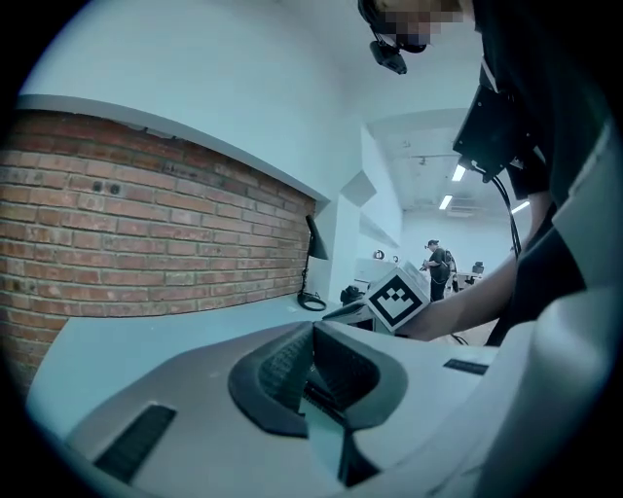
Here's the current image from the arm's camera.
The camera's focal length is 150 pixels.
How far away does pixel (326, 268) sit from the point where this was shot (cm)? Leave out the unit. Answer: 99
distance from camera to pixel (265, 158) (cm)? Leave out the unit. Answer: 56
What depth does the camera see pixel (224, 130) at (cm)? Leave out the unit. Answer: 40
